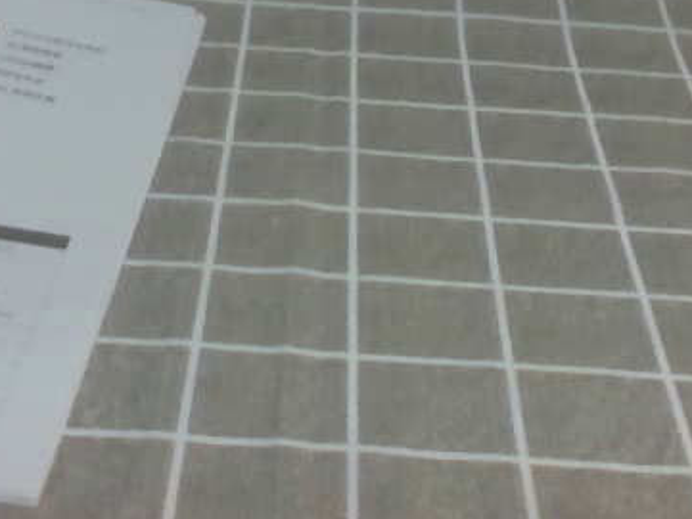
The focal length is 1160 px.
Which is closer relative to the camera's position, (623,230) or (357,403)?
(357,403)

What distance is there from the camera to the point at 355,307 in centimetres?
37.2

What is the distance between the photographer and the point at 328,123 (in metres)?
0.458

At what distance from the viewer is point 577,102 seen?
48.9 centimetres

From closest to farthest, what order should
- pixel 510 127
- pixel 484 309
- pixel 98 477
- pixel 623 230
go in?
pixel 98 477 < pixel 484 309 < pixel 623 230 < pixel 510 127

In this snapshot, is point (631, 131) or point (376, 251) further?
point (631, 131)

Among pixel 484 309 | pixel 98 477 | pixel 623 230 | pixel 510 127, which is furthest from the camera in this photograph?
pixel 510 127

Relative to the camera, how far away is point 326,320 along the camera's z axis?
365 mm

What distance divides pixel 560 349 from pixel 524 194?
0.278ft

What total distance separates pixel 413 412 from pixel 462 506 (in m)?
0.036

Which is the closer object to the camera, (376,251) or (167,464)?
(167,464)

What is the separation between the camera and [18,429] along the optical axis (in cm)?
31.5

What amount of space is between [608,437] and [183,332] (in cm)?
13.0

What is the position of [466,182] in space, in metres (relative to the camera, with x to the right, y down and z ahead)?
(0.045, -0.028, 0.435)

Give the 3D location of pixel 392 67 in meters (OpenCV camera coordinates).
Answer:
(0.019, -0.081, 0.497)

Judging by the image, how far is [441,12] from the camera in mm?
543

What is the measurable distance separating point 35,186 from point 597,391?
0.201m

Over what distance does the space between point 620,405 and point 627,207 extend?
0.106 m

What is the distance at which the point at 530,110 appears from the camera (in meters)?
0.481

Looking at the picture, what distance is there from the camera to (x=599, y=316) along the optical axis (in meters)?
0.380

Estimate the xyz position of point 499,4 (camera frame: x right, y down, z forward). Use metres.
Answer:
(0.071, -0.119, 0.553)

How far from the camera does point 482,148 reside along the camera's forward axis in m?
0.455

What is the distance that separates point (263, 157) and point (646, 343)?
155 millimetres
